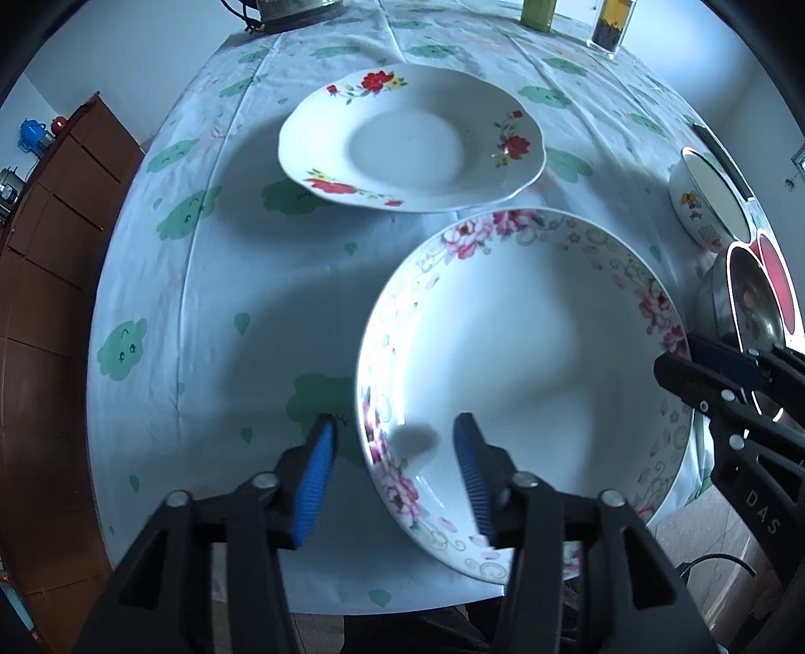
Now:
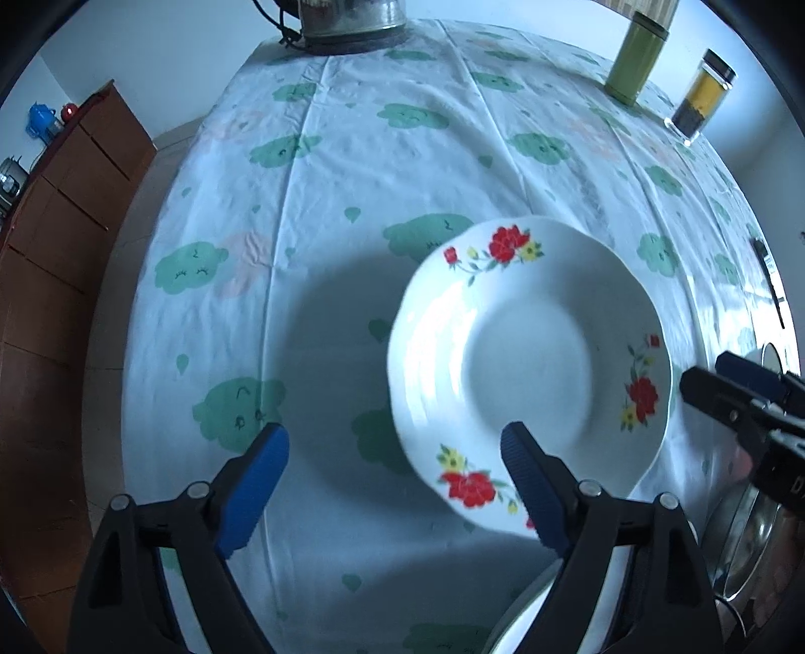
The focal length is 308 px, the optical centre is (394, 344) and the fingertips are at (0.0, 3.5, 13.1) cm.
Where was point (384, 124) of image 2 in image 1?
[313, 58]
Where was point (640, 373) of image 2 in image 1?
[508, 134]
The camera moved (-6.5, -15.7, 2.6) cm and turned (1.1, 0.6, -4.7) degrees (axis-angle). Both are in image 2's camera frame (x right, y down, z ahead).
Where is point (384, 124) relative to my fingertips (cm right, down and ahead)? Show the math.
Match in image 1: (313, 58)
Lens distortion: too large to triangulate
Depth by eye: about 22.7 cm
Right of the camera: about -0.9 cm
Down from the camera: about -19.9 cm
Offset = (right, down, depth) - fingertips = (-0.9, -19.9, 22.7) - (0.0, 3.5, 13.1) = (-0.9, -23.4, 9.6) cm
Is that point where the fingertips would close? no
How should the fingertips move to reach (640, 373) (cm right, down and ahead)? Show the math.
Match in image 1: (508, 134)
Lens distortion: too large to triangulate
Depth by eye: about 14.9 cm
Right of the camera: about 15.7 cm
Down from the camera: about 1.8 cm
Offset = (right, down, depth) - fingertips = (15.7, 1.8, 14.9) - (0.0, 3.5, 13.1) = (15.7, -1.7, 1.8) cm
Is that point where the fingertips would close? no
